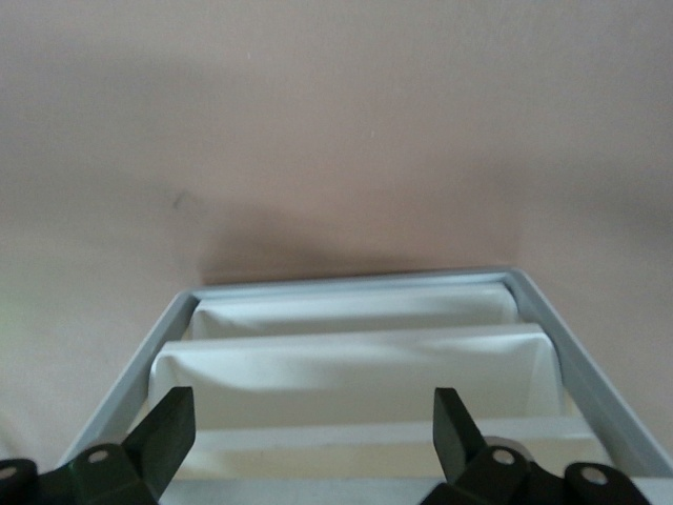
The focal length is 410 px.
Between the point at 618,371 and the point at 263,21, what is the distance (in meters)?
0.42

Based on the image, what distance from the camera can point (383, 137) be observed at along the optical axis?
11.26 inches

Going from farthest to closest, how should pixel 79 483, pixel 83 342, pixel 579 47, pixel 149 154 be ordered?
pixel 83 342 → pixel 149 154 → pixel 579 47 → pixel 79 483

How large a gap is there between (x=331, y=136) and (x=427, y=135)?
6.7 cm

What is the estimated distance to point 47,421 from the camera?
45.6 cm

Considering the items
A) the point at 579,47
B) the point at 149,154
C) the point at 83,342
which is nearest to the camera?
the point at 579,47

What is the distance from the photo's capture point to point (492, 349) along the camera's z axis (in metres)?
0.26

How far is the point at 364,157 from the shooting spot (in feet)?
0.96

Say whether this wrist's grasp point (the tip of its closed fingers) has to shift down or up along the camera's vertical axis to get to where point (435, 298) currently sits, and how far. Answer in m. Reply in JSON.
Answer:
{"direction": "up", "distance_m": 0.030}

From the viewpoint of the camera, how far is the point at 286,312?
0.34m

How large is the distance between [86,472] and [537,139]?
301 millimetres

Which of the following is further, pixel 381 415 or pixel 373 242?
pixel 373 242

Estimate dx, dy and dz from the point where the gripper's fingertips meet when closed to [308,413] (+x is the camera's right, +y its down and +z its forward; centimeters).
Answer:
(-1.2, 5.0, 12.6)

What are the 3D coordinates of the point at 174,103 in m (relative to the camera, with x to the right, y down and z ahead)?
(-0.116, -0.107, 0.283)

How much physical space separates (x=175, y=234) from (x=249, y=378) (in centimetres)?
13.6

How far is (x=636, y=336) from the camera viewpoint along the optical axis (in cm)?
35.4

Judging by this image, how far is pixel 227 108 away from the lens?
0.928 feet

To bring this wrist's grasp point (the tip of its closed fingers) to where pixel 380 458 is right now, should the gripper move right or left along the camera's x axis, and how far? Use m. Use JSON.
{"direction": "right", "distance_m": 0.031}

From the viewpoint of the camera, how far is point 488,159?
289 mm

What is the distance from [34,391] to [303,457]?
386mm

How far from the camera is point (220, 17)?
25.6cm

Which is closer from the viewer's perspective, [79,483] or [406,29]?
[79,483]

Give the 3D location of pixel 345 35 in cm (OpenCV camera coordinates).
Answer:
(0.4, -14.1, 25.7)

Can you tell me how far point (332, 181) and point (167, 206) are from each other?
13.3 cm

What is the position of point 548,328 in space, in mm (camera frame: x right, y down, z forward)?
(136, 47, 264)

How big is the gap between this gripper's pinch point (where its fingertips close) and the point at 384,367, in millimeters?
116
